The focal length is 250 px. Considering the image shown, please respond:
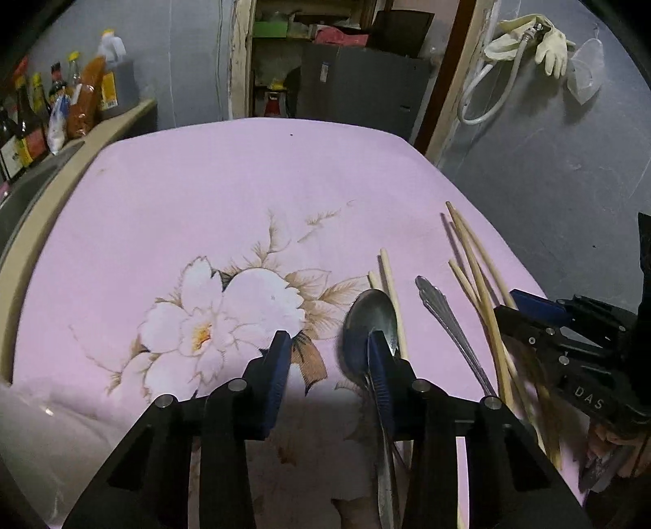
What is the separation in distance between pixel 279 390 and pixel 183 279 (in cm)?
9.3

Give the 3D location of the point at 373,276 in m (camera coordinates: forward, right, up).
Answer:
(0.158, 0.030, -0.001)

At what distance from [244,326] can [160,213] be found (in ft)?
0.402

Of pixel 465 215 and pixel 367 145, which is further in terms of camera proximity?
pixel 367 145

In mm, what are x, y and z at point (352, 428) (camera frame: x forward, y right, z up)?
(103, 12, -74)

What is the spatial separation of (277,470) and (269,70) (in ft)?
6.580

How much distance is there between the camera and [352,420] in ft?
0.347

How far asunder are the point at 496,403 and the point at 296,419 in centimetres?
8.5

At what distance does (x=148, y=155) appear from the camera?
20.7 cm

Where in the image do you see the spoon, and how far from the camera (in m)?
(368, 322), 0.121 m

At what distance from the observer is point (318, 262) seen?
0.519ft

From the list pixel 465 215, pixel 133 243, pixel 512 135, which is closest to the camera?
pixel 133 243

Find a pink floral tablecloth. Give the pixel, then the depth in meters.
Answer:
(228, 195), 0.181 meters

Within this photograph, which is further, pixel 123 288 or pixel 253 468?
pixel 123 288

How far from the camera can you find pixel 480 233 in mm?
209

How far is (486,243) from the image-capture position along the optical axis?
0.661ft

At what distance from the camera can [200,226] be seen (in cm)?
15.9

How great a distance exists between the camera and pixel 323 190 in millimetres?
203

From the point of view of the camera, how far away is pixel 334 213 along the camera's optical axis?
18.8 centimetres
